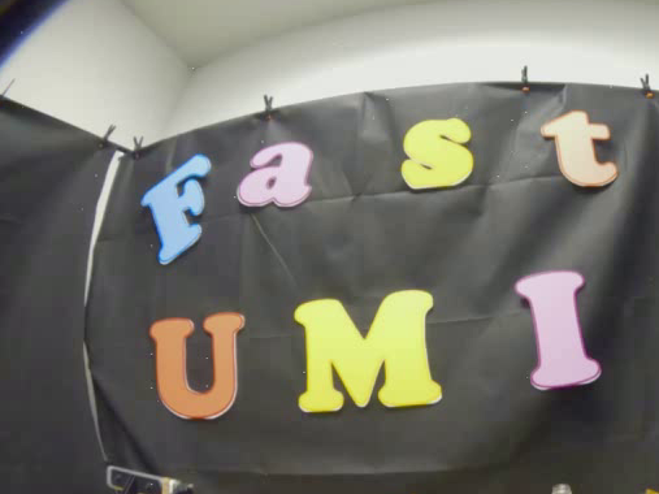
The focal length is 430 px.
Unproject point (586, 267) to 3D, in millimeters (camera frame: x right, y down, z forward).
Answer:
(575, 36, 822)

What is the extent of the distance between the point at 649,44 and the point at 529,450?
5.293ft

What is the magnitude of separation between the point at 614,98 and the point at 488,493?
4.187ft

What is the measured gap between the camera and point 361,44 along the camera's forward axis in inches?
60.58

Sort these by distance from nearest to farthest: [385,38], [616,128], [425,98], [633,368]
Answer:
[633,368], [616,128], [425,98], [385,38]

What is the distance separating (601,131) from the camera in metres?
0.93

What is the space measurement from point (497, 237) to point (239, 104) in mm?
1158

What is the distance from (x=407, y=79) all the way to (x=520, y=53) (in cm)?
39.9

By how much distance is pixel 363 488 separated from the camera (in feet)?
2.76

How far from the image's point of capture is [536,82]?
42.55 inches

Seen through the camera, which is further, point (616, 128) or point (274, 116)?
point (274, 116)

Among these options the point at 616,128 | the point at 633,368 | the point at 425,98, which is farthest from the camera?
the point at 425,98

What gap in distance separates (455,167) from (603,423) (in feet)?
2.66

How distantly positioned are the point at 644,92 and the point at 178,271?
147.5cm

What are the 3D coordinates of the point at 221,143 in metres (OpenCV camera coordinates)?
(-0.398, -0.399, 1.359)

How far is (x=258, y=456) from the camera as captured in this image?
0.93m

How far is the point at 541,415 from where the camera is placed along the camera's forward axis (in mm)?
759

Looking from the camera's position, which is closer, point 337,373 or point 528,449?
point 528,449

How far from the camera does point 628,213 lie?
0.81 metres

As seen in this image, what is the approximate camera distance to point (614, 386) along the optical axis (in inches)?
28.23

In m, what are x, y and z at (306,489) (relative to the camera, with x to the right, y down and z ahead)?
(-0.113, 0.634, 0.873)

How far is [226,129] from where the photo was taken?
138.4 cm
